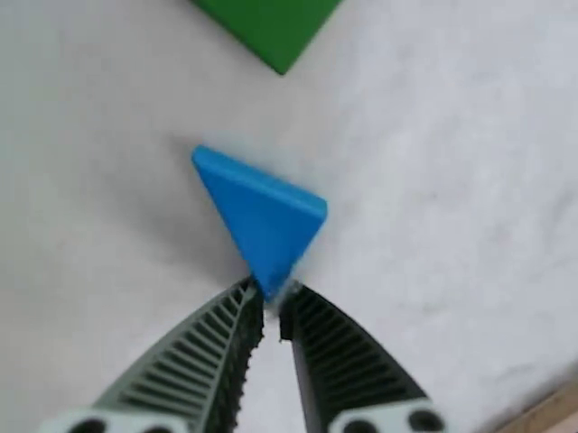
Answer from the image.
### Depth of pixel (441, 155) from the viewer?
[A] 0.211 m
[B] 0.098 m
B

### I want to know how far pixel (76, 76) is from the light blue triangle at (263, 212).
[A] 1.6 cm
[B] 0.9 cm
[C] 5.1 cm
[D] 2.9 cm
C

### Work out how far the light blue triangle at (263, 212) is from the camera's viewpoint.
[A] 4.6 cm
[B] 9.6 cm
B

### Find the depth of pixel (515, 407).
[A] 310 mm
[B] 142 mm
B

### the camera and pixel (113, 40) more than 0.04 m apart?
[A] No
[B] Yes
B

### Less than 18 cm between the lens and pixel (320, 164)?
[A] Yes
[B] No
A

